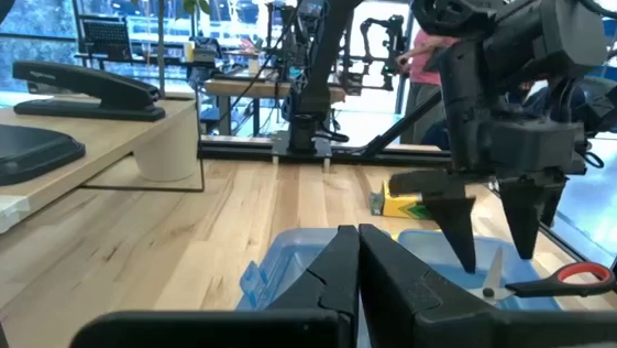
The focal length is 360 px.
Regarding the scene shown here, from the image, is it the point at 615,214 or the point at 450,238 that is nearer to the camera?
the point at 450,238

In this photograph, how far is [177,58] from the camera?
11.779 feet

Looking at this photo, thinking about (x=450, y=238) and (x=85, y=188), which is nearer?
(x=450, y=238)

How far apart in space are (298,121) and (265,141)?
0.12 meters

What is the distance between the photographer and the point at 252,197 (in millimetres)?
588

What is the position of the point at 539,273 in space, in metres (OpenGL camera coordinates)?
(0.279, -0.120, -0.413)

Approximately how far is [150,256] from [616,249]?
2744 millimetres

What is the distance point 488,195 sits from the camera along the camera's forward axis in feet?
2.09

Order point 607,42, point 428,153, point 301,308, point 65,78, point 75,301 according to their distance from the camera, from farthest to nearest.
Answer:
point 428,153 > point 65,78 > point 75,301 > point 607,42 > point 301,308

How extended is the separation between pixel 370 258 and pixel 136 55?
4.14m

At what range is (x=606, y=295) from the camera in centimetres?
37.7

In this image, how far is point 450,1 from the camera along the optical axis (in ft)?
1.04

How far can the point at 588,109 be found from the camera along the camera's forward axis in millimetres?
708

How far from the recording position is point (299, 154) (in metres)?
0.74

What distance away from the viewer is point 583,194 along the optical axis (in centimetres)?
296.9

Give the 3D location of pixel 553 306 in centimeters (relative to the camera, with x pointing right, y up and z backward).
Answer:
(25.0, -13.5, -34.7)

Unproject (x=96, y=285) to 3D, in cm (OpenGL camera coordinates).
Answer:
(-21.7, -11.4, -37.0)

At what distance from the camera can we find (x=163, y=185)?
1.989ft

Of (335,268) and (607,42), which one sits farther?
(607,42)

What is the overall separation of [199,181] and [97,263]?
0.784 feet

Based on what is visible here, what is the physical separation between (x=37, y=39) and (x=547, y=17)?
14.862ft

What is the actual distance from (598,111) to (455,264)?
1.830 ft

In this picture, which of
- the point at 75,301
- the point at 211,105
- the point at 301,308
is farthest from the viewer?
the point at 211,105
